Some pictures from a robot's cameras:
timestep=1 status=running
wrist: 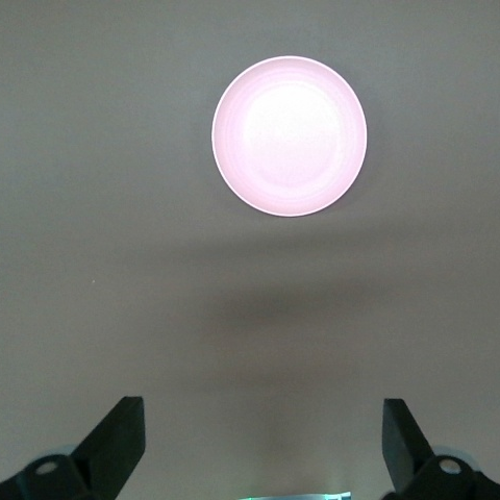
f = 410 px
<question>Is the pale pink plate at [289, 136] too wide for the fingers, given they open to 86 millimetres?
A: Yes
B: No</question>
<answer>A</answer>
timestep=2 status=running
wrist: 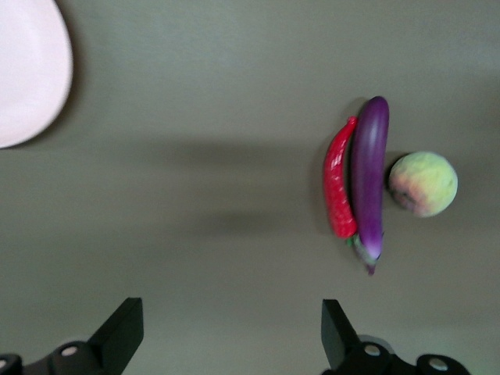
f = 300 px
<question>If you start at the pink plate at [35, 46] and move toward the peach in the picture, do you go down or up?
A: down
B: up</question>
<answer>A</answer>
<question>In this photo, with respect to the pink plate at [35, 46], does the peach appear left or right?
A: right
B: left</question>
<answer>A</answer>
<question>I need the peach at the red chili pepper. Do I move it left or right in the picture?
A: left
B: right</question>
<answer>A</answer>
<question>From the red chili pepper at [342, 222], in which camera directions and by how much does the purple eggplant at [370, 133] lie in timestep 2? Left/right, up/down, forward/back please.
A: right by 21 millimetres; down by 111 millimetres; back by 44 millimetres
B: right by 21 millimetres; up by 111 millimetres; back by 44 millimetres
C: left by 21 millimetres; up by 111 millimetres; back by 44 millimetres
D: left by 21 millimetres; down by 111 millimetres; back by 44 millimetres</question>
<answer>B</answer>
